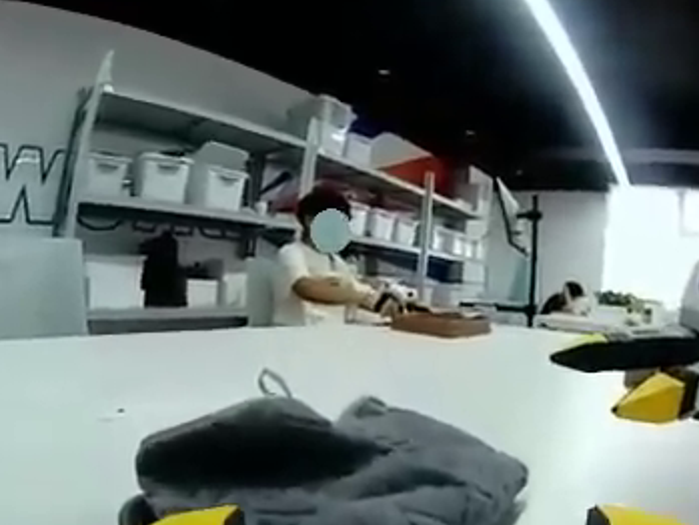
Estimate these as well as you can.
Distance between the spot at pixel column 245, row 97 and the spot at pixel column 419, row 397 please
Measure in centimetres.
Roughly 316.6 centimetres.

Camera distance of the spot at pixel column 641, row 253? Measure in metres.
Looks like 4.484 metres.

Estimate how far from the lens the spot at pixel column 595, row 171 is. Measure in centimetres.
About 481.2 centimetres from the camera.

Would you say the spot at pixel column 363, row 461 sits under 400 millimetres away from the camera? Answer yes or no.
yes

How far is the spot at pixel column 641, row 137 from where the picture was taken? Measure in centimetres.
I'd say 390.8 centimetres.

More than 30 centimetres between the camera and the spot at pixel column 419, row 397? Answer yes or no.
yes

